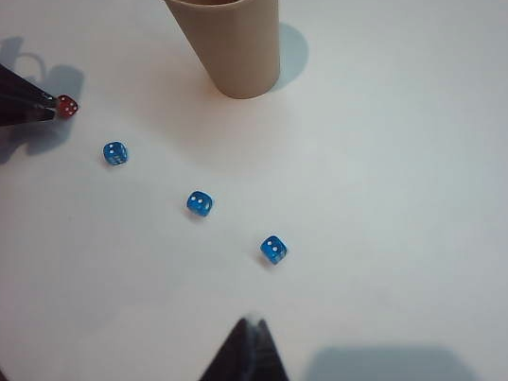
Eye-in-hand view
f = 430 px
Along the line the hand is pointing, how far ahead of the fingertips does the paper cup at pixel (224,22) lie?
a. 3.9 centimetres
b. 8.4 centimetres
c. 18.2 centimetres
c
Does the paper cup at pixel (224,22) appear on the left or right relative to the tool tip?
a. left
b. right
a
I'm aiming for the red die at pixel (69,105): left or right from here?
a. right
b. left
b
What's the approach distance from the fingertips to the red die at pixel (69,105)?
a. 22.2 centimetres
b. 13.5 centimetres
a
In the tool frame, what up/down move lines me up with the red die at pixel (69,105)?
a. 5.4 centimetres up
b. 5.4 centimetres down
b
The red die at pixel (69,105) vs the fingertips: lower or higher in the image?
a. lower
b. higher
b
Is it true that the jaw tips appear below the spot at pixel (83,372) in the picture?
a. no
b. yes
a
